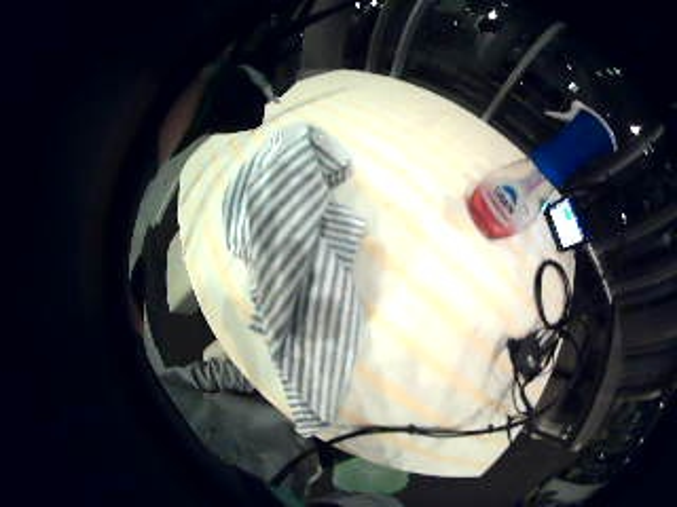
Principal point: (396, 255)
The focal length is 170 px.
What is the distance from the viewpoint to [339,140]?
0.325 metres

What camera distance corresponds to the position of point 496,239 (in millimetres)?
281

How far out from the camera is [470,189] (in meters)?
0.310

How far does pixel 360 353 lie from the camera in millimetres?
222

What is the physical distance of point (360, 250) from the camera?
0.261 metres

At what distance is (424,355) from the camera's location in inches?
8.98
